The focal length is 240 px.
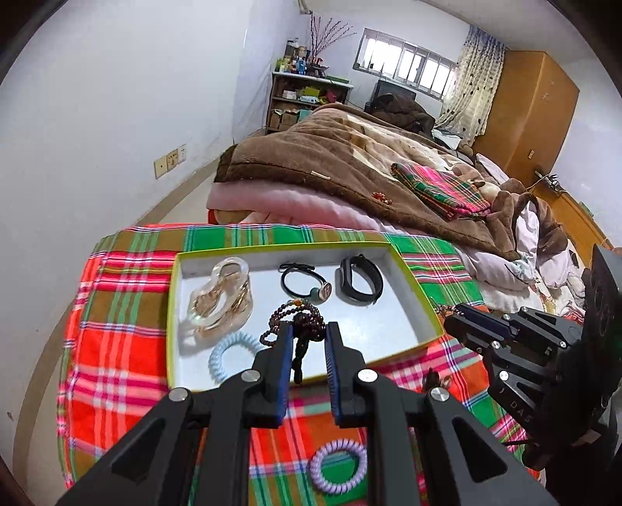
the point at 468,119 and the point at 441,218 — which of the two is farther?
the point at 468,119

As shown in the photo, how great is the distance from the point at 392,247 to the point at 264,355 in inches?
10.67

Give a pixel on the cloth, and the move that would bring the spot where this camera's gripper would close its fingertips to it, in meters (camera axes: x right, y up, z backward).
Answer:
(128, 296), offset (-0.204, 0.002, -0.086)

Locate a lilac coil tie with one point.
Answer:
[338,465]

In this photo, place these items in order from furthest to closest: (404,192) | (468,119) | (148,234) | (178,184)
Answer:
(468,119)
(178,184)
(404,192)
(148,234)

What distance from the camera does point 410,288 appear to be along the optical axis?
0.288 metres

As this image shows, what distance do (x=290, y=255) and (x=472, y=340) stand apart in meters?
0.217

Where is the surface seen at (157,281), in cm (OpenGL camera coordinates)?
(-17.6, -1.6, -24.1)

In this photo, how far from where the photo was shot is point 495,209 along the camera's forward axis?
718 millimetres

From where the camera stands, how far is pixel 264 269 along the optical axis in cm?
28.7

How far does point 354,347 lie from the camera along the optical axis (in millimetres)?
239

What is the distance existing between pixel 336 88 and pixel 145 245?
227.1 centimetres

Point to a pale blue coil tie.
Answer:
(229, 354)

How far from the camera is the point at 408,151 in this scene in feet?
3.145

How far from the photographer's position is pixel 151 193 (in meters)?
0.907

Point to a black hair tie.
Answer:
(303, 278)

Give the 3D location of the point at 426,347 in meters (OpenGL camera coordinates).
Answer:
(0.137, -0.092, -0.241)

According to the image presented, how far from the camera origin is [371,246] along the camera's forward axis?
317 mm

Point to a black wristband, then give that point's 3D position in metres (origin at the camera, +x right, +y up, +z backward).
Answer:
(360, 278), at (0.069, -0.015, -0.306)

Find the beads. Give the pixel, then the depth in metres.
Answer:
[296,323], 0.124 metres

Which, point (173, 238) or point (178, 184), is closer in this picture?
point (173, 238)

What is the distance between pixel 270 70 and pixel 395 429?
235.2cm

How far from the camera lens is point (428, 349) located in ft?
0.822
